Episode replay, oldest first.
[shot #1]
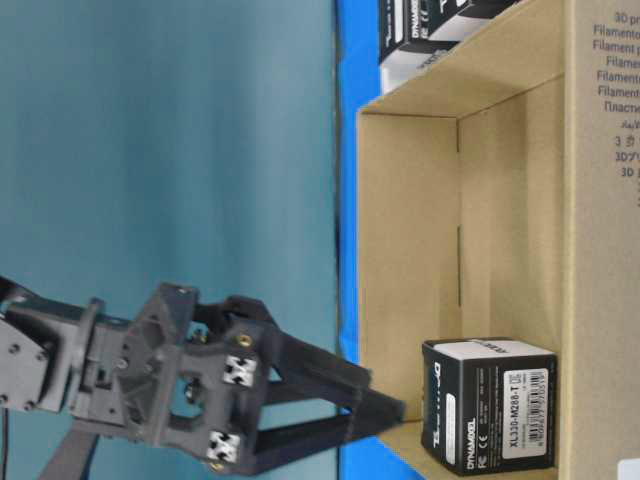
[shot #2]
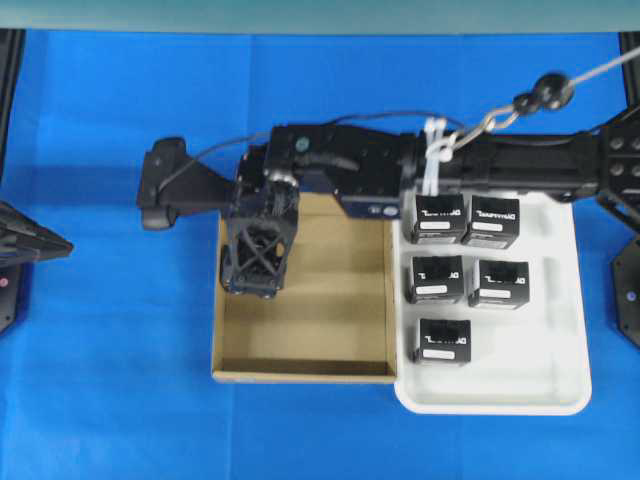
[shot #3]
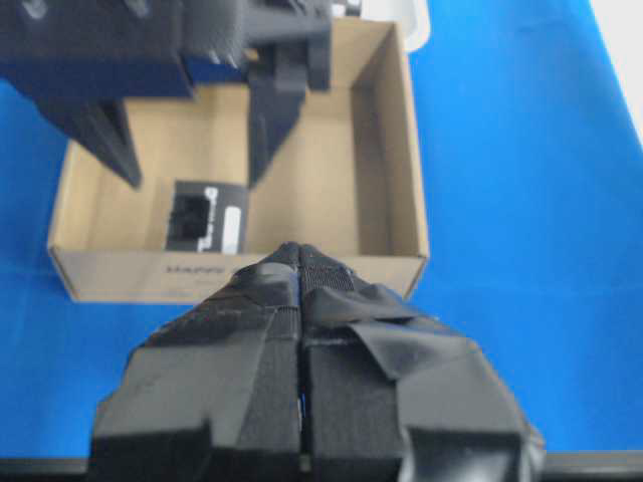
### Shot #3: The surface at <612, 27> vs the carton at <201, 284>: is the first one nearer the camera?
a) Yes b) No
b)

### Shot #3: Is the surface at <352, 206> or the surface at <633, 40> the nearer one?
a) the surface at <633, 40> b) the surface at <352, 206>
b)

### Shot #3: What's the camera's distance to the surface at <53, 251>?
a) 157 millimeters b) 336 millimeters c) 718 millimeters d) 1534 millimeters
b)

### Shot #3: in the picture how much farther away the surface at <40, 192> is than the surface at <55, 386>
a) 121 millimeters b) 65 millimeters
b)

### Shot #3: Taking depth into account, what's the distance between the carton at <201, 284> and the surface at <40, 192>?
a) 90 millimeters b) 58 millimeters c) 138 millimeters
c)

